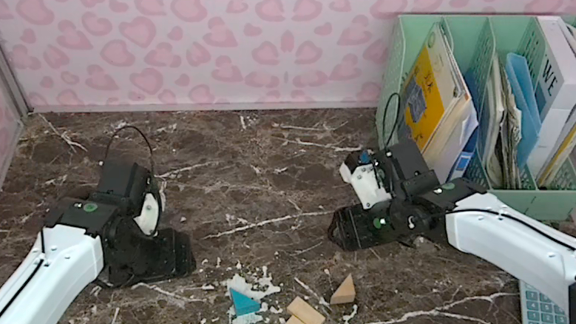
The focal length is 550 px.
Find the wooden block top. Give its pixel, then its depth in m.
(299, 308), 0.922 m
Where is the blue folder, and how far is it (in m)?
(521, 82), 0.922 m
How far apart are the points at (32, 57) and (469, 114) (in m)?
0.876
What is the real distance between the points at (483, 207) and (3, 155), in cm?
100.0
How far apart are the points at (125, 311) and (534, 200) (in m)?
0.746
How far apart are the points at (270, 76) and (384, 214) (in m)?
0.521
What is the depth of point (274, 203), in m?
1.074
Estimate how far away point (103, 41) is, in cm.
114.3
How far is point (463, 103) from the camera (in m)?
0.892
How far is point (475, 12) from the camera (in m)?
1.101
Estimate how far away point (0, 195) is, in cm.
110.2
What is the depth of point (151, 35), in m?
1.131
